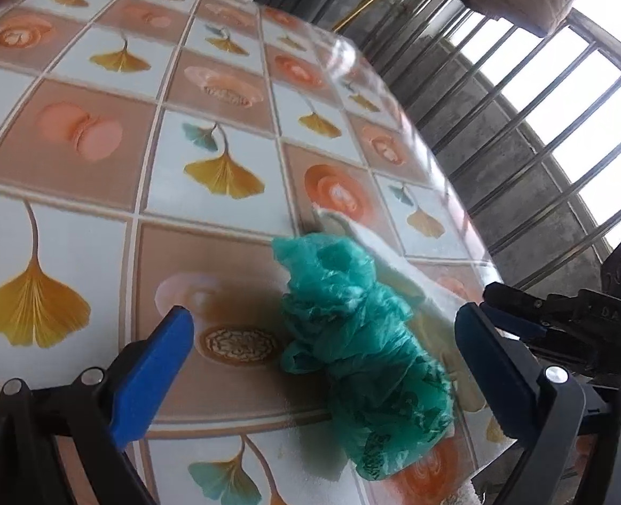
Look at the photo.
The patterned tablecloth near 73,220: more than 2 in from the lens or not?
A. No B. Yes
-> B
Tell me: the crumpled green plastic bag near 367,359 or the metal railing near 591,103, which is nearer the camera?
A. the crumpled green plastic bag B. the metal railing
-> A
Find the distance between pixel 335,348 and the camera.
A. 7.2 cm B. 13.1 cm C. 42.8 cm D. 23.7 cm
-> B
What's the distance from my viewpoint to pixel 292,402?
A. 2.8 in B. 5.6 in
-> B
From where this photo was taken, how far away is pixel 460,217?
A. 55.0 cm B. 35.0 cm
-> B
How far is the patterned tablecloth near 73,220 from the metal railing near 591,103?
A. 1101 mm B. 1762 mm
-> A
